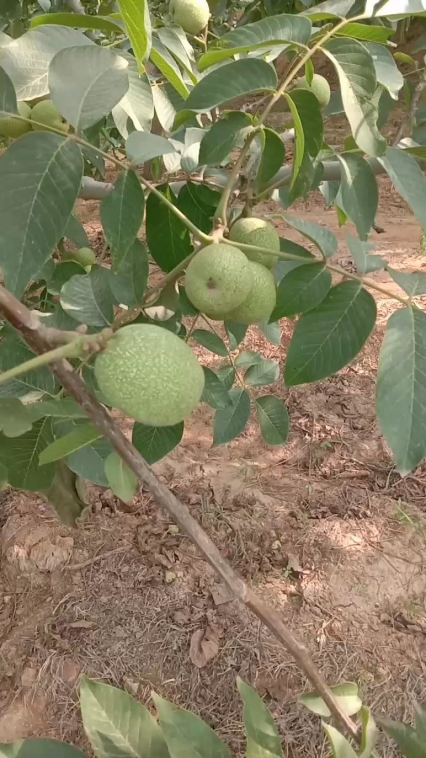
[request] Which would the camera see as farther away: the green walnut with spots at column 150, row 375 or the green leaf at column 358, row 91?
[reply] the green leaf
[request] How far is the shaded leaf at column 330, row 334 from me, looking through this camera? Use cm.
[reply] about 56 centimeters
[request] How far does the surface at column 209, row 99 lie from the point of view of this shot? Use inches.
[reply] about 21 inches
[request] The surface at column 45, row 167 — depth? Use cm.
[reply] about 50 centimeters
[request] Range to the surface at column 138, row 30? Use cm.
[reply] about 51 centimeters
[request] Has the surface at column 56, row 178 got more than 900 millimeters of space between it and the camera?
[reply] no
